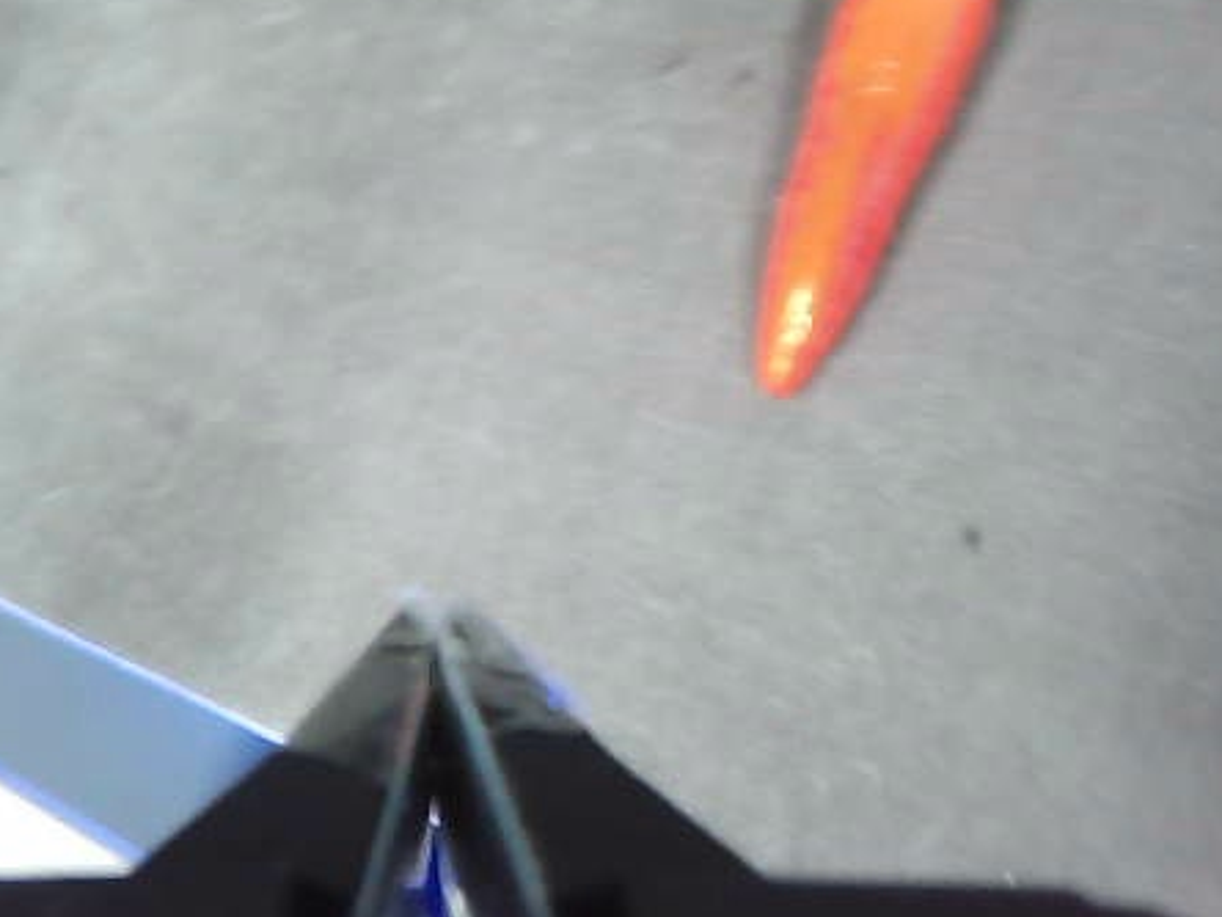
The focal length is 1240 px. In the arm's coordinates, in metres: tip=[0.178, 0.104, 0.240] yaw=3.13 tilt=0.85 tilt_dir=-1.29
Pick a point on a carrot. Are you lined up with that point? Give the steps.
Carrot: at (915, 15)
Spot straight below the gripper: (695, 837)
Error right in the image ≈ 0.086 m
Error up in the image ≈ 0.216 m
Image right, in the arm's axes = (cos(yaw), sin(yaw)) = (cos(3.13), sin(3.13)) = (-1.000, 0.012)
Image up, in the arm's axes = (-sin(yaw), cos(yaw)) = (-0.012, -1.000)
Move = error right * image right + error up * image up = 0.086 * (-1.000, 0.012) + 0.216 * (-0.012, -1.000) = (-0.089, -0.215) m
Goal = tip + move = (0.178, 0.104) + (-0.089, -0.215) = (0.089, -0.111) m
Distance to move = sqrt((-0.089)^2 + (-0.215)^2) = 0.233 m
Lined up (within 0.02 m)? 0.233 >= 0.02, so no
